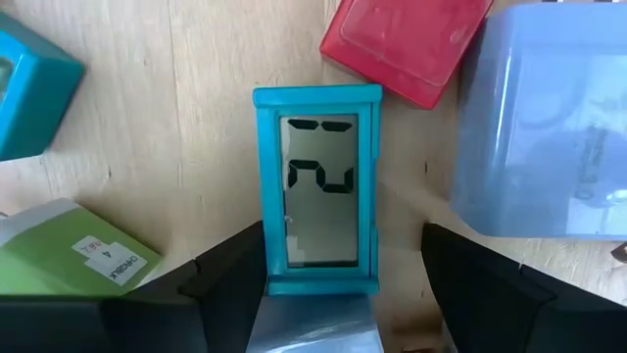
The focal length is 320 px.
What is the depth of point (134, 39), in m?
0.097
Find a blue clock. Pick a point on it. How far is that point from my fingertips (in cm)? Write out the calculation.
Where the fingertips would meet: at (345, 235), depth ≈ 11.0 cm
Blue clock: at (318, 191), depth ≈ 9.1 cm
Ahead = object depth - fingertip depth = 9.1 - 11.0 = -1.9 cm
Right of the fingertips ≈ -0.9 cm
Down from the fingertips ≈ -1.6 cm
Total distance = √(ahead² + right² + down²) = √((-1.9)² + (-0.9)² + (-1.6)²) = 2.6 cm
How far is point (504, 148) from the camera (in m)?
0.081
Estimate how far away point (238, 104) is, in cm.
10.0
